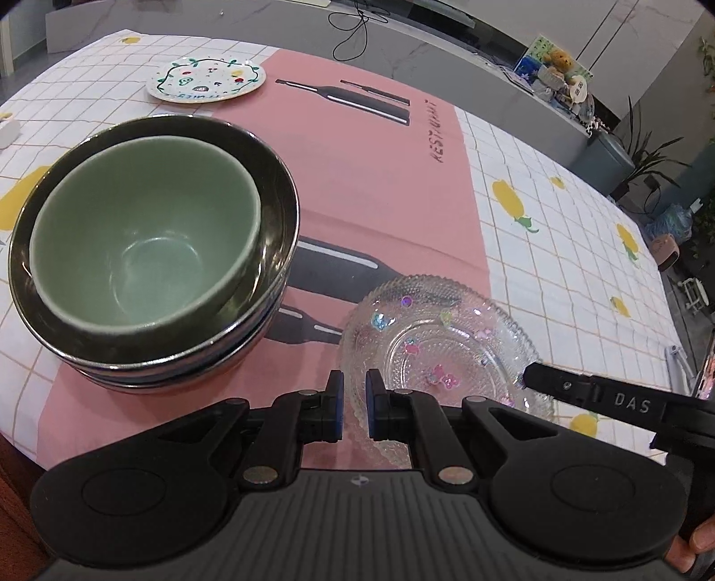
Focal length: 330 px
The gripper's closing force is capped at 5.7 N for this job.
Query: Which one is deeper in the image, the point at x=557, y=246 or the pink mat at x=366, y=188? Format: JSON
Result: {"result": "point at x=557, y=246"}
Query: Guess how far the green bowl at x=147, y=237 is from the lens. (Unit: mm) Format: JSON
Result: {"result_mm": 141}
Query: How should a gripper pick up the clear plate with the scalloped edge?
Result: Grip it gently by the rim and keep it level, since it could crack or slip if squeezed or tilted.
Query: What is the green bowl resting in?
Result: The green bowl is resting inside a shiny metal bowl.
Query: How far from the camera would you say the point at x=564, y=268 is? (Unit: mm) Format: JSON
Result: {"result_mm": 343}
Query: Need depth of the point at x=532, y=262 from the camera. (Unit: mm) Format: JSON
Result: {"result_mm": 324}
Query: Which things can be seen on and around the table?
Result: There are nested bowls, a clear plate, a white patterned plate, a pink and white tablecloth with yellow fruit prints, a black cable and a potted plant.
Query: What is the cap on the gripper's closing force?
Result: 5.7 N
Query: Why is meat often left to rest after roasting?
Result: Resting lets the juices settle back through the meat, so less runs out when it is cut.
